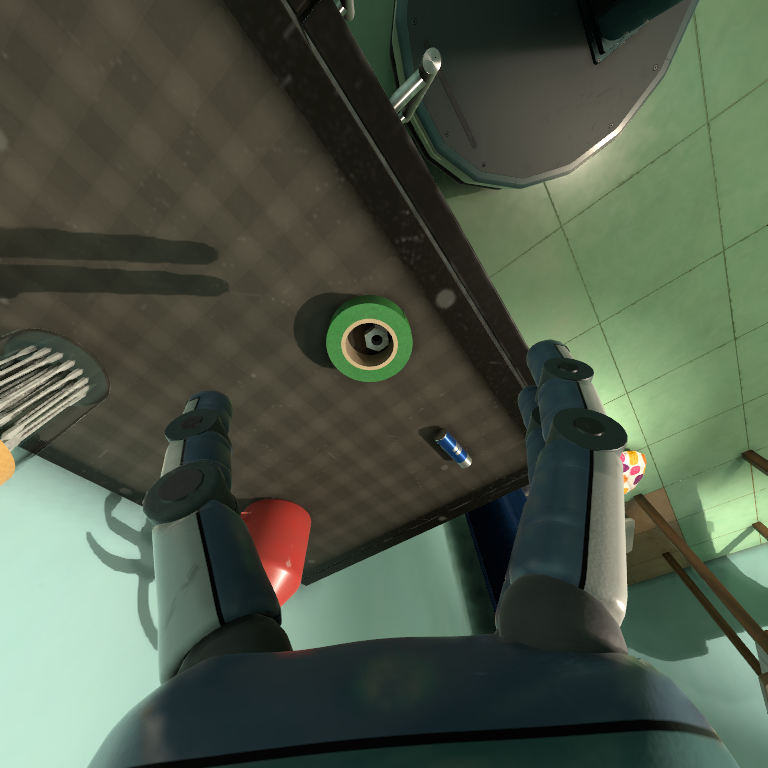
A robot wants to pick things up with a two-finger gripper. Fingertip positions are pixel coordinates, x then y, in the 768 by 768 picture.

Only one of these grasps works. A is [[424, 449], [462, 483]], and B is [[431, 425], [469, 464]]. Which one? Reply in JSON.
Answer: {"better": "B", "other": "misses"}

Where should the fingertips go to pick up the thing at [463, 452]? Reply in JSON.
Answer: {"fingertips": [[437, 453], [468, 436]]}

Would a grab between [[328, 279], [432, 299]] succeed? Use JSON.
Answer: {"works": false, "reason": "slips"}

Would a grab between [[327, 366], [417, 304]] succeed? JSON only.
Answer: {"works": true}

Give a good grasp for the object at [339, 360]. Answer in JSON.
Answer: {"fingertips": [[315, 336], [424, 336]]}

